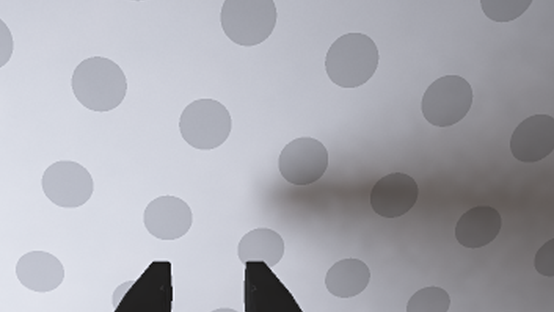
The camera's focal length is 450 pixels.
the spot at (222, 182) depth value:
17.5 cm
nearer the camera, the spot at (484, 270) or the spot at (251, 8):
the spot at (251, 8)
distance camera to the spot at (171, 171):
17.0 cm
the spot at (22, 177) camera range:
15.8 cm
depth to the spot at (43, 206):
16.3 cm
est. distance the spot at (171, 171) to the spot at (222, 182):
2.0 cm
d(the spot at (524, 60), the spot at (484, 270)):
9.0 cm
